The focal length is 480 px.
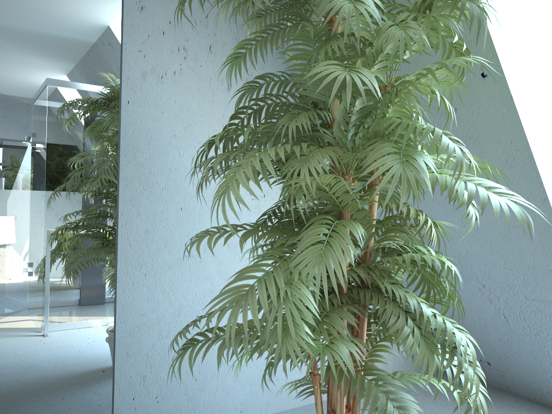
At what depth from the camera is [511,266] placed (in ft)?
7.41

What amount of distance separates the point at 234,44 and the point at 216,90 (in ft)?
0.85

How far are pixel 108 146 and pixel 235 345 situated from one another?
1.25 m

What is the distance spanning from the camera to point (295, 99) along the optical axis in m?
1.44

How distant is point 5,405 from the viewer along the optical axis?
1.87 metres

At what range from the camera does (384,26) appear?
1075 millimetres

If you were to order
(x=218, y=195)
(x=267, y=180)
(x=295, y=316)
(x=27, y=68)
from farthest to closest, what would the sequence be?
(x=27, y=68) → (x=267, y=180) → (x=218, y=195) → (x=295, y=316)

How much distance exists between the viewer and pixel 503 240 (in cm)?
220

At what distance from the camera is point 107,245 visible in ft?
6.79

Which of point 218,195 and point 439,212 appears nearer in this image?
point 218,195

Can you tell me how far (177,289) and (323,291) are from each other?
3.20 feet

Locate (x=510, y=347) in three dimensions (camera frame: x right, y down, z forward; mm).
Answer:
(1293, 778, 2640)

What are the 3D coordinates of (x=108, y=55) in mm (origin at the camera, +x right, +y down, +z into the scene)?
(-723, -651, 2059)

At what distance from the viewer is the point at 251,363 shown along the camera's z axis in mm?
2459

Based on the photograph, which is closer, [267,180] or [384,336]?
[267,180]

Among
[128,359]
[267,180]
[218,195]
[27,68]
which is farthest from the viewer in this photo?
[128,359]

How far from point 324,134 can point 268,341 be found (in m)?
0.61

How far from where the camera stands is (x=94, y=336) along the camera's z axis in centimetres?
205

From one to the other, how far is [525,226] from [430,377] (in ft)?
3.90

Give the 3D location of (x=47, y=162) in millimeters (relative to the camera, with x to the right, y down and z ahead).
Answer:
(-926, -180, 1934)

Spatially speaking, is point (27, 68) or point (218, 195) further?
point (27, 68)

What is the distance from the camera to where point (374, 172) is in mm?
1376

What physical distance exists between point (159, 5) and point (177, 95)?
407 mm
